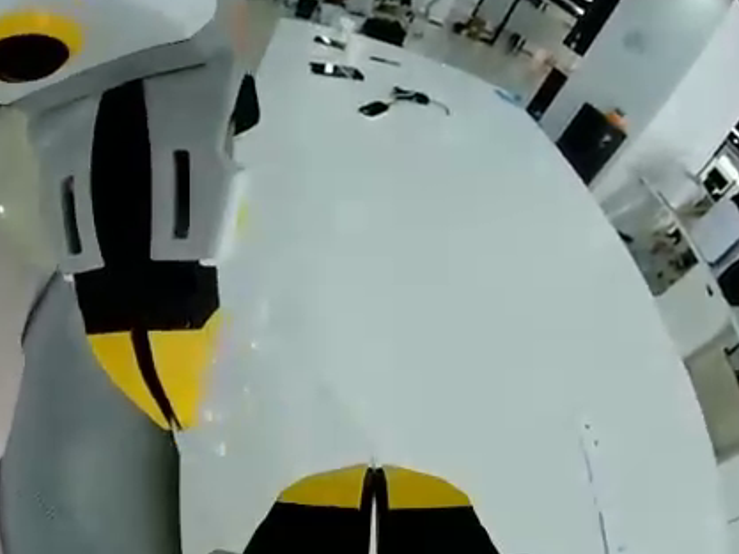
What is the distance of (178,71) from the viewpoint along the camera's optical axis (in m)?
0.085

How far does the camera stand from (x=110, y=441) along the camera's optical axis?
245 mm

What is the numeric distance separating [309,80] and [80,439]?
97.7 cm

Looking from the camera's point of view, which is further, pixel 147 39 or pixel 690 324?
pixel 690 324

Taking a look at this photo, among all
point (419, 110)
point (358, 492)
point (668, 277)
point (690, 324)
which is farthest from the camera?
point (668, 277)

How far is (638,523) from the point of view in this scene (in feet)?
1.365

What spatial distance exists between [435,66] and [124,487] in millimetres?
1749

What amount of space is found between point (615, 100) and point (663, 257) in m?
1.311

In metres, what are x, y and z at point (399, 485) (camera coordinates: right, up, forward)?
(0.008, -0.056, 0.089)

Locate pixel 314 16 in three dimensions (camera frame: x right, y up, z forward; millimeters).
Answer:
(-709, 3366, 3926)

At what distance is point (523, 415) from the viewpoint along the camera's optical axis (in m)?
0.487

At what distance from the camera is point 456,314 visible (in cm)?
56.4

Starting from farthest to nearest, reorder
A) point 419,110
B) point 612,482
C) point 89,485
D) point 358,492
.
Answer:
point 419,110 > point 612,482 > point 89,485 > point 358,492

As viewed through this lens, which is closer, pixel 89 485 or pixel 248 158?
pixel 89 485

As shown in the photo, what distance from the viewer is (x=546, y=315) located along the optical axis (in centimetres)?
64.3

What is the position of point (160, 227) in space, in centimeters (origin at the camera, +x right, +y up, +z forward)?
(-6.3, 1.5, 9.9)

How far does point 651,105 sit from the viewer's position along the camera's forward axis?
6.168 ft

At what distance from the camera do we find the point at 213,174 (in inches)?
3.81

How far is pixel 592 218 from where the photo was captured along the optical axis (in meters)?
1.044

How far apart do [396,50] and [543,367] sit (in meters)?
1.451

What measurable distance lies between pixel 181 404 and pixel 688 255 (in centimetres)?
324.5

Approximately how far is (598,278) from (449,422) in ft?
2.071

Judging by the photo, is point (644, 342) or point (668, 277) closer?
point (644, 342)
